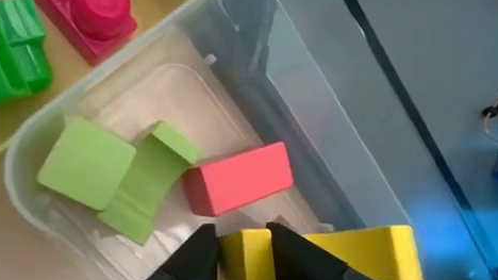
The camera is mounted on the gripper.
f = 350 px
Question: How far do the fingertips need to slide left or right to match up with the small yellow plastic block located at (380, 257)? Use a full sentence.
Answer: The horizontal offset in the image from the tool tip to the small yellow plastic block located at (380, 257) is 4.0 centimetres to the right.

